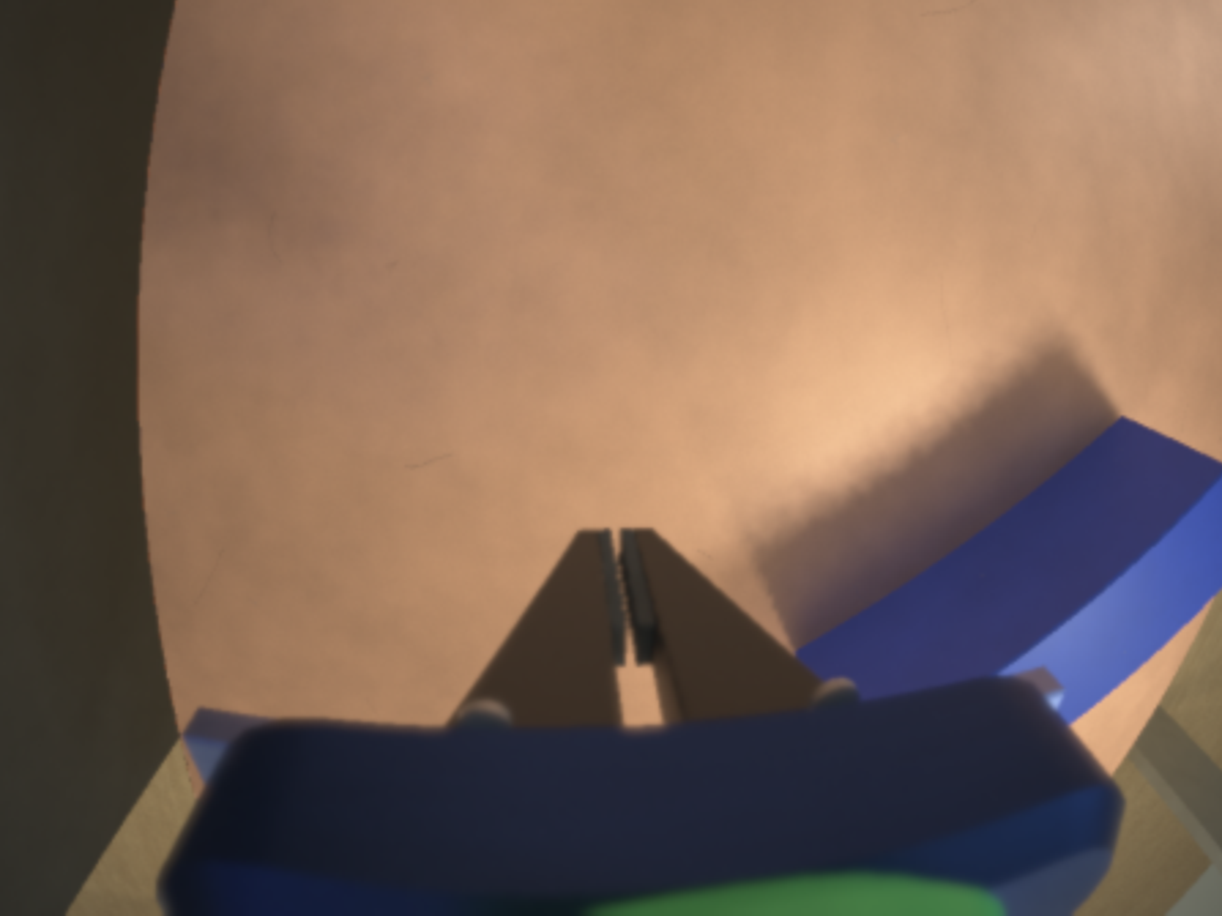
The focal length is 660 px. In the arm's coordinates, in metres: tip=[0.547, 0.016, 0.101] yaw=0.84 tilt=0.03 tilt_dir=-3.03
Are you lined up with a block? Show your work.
Block: at (1056, 581)
Going straight down, the gripper lands at: (595, 415)
Gap right in the image ≈ 0.142 m
Gap up in the image ≈ -0.043 m
Image right, in the arm's axes = (cos(yaw), sin(yaw)) = (cos(0.84), sin(0.84)) = (0.667, 0.745)
Image up, in the arm's axes = (-sin(yaw), cos(yaw)) = (-0.745, 0.667)
Move = gap right * image right + gap up * image up = 0.142 * (0.667, 0.745) + (-0.043) * (-0.745, 0.667) = (0.127, 0.077) m
Target = tip + move = (0.547, 0.016) + (0.127, 0.077) = (0.674, 0.093) m
Distance to move = sqrt(0.127^2 + 0.077^2) = 0.149 m
Lined up (within 0.02 m)? 0.149 >= 0.02, so no
